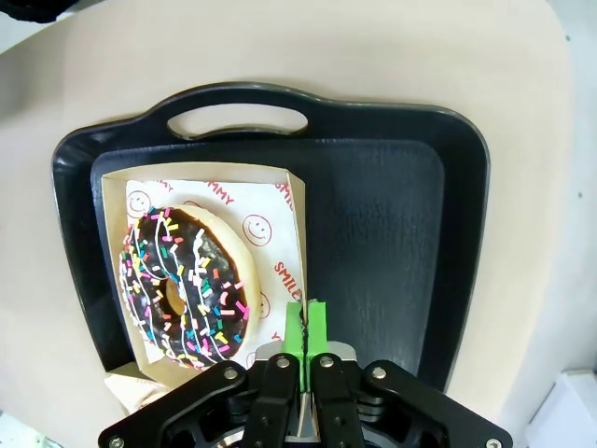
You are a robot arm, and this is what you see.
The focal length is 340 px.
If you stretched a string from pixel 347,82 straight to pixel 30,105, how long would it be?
roughly 26.4 cm

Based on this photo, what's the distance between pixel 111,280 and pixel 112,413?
roughly 21.2 cm

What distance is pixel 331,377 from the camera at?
roughly 9.4 cm

